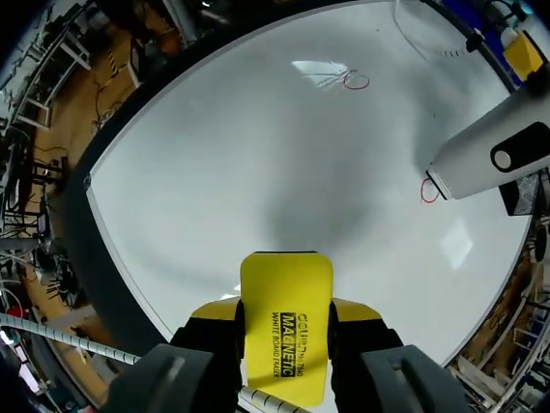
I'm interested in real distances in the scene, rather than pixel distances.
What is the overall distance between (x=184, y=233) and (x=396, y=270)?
0.23m

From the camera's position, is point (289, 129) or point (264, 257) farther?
point (289, 129)

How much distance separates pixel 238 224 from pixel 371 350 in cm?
16.0

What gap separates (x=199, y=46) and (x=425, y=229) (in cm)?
39.4

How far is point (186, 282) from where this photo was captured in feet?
0.63

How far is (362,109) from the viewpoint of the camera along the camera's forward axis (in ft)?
0.65

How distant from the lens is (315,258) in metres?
0.10

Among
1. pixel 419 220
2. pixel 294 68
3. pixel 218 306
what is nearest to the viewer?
pixel 218 306

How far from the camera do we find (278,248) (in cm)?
19.0

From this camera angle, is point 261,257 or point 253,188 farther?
point 253,188

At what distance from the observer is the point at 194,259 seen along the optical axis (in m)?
0.19

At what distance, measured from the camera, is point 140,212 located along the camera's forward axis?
0.20 m

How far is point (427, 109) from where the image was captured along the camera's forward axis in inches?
7.56

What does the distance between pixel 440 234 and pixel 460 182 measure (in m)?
0.08

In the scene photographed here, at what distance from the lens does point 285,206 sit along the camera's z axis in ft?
0.63

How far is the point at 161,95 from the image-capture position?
215 millimetres

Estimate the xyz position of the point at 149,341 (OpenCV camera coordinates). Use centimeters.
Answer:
(-17.3, 17.8, 19.0)

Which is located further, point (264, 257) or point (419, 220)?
point (419, 220)

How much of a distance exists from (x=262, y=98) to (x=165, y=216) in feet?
0.55

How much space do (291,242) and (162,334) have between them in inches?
7.90

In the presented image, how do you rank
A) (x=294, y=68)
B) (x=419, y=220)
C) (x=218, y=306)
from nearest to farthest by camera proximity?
(x=218, y=306)
(x=419, y=220)
(x=294, y=68)

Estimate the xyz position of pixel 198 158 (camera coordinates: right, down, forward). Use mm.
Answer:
(-82, -52, 203)

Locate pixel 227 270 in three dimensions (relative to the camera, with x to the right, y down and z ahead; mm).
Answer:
(-47, 63, 191)
